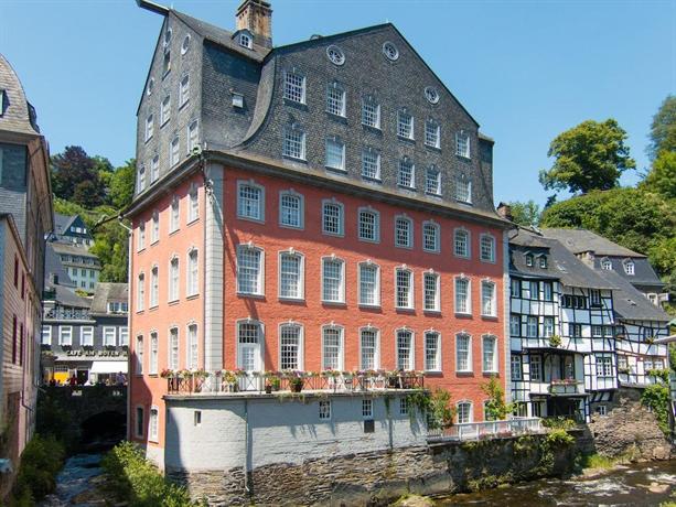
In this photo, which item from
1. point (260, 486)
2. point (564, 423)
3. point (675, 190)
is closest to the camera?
point (260, 486)

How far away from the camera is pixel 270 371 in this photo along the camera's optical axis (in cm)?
2562

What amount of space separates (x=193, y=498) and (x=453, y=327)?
52.6ft

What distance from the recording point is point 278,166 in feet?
91.7

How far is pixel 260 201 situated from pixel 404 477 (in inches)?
480

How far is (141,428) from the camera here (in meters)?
31.0

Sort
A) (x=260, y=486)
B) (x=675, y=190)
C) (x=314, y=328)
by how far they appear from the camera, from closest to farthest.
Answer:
1. (x=260, y=486)
2. (x=314, y=328)
3. (x=675, y=190)

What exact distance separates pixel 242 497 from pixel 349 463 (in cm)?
467

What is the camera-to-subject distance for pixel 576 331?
130ft

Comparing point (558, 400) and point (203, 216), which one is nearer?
point (203, 216)

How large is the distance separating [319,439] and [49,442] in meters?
12.5

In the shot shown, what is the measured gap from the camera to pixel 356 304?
99.3 feet

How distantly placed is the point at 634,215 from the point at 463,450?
42333mm

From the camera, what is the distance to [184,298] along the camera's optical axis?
27.9m

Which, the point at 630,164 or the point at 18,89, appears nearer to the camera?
the point at 18,89

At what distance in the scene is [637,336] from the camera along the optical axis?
42719 mm

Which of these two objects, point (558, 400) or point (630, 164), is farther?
point (630, 164)

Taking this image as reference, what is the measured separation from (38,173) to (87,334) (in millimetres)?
30944

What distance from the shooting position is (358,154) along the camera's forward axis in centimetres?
3186

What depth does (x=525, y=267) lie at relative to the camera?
3888 centimetres

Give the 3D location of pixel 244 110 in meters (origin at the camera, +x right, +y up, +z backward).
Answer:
(-3.90, 5.95, -29.44)

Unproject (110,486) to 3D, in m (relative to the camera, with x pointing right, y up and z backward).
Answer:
(-8.73, -8.96, -27.16)

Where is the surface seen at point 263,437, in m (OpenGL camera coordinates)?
(-2.54, -6.21, -23.91)
